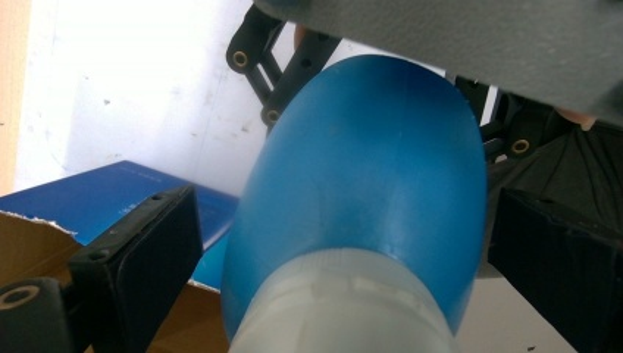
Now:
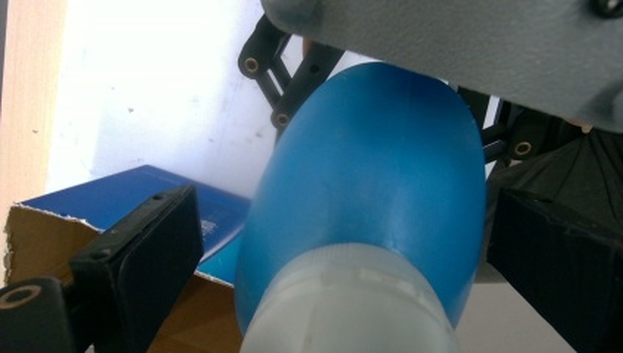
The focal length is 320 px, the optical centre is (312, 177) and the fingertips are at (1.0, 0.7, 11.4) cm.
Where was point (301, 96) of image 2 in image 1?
[292, 90]
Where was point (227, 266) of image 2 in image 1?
[212, 271]
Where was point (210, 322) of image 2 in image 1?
[195, 327]
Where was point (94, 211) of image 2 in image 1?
[66, 211]
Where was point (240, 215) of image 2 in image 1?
[227, 213]
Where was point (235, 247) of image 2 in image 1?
[221, 250]
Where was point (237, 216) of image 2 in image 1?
[223, 215]
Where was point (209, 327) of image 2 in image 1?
[194, 332]
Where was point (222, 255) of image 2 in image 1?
[207, 257]
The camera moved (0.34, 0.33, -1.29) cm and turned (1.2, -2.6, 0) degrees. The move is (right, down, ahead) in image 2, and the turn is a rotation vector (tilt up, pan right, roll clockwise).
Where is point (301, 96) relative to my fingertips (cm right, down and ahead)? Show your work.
In image 1: (292, 90)
Lens distortion: small
Corrected for the turn = (292, 90) rotated by (-1.2, 2.6, 0) degrees = (307, 97)
Disparity in x = 307 - 301 = 6 px, too small to triangulate
Depth by eye ~ 15.8 cm
Right of the camera = (x - centre x) * depth / focal length = (301 - 312) * 15.8 / 320 = -0.5 cm
Down from the camera = (y - centre y) * depth / focal length = (96 - 177) * 15.8 / 320 = -4.0 cm
Offset = (right, down, depth) - fingertips = (-0.5, -4.0, 15.8) - (1.0, 0.7, 11.4) = (-1.5, -4.7, 4.4) cm
Between the fingers? no
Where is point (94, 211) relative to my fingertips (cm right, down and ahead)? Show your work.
In image 1: (66, 211)
Lens distortion: small
Corrected for the turn = (66, 211) rotated by (-1.2, 2.6, 0) degrees = (88, 217)
Disparity in x = 88 - 94 = -6 px, too small to triangulate
Depth by eye ~ 25.5 cm
Right of the camera = (x - centre x) * depth / focal length = (94 - 312) * 25.5 / 320 = -17.4 cm
Down from the camera = (y - centre y) * depth / focal length = (211 - 177) * 25.5 / 320 = 2.7 cm
Offset = (right, down, depth) - fingertips = (-17.4, 2.7, 25.5) - (1.0, 0.7, 11.4) = (-18.4, 2.0, 14.1) cm
Between the fingers? no
